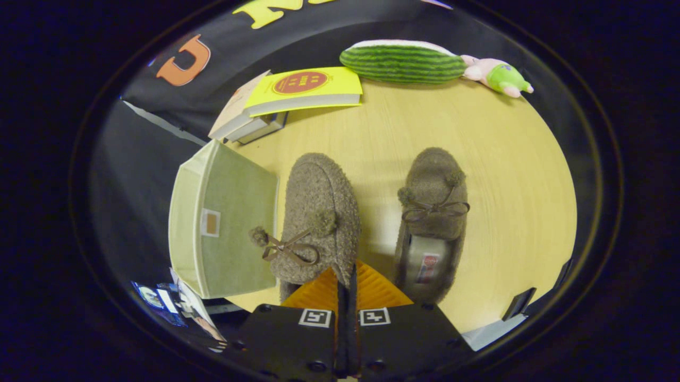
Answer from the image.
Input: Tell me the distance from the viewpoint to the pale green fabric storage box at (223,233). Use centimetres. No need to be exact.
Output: It's 21 cm away.
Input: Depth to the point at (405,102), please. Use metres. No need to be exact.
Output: Close to 0.31 m.
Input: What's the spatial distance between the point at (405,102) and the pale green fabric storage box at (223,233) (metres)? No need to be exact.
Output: 0.45 m
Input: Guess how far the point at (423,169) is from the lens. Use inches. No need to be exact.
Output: The camera is 8 in from the point at (423,169).
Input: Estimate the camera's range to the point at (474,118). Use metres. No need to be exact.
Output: 0.25 m or so.
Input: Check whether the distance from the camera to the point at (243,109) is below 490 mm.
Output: Yes
